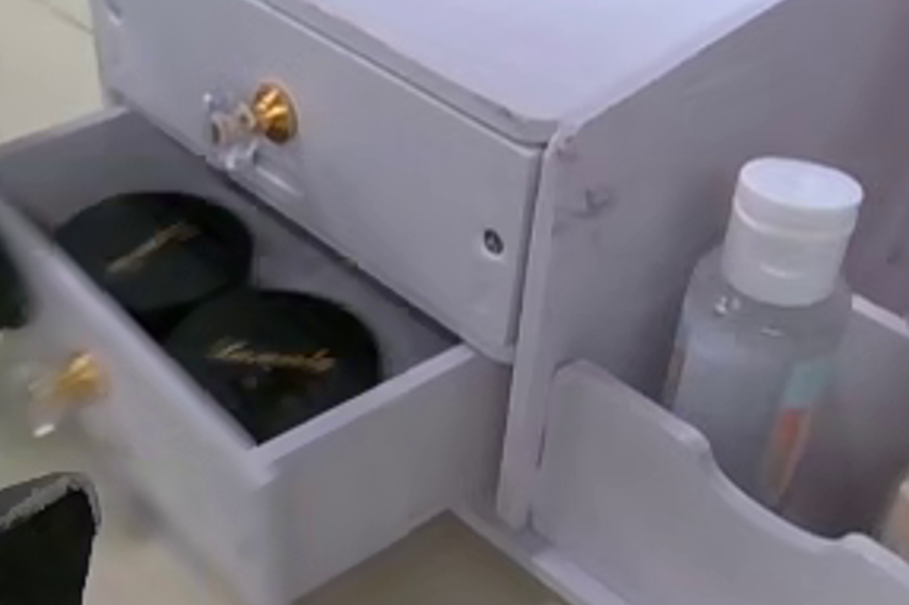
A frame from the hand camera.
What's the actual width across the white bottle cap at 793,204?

2 cm

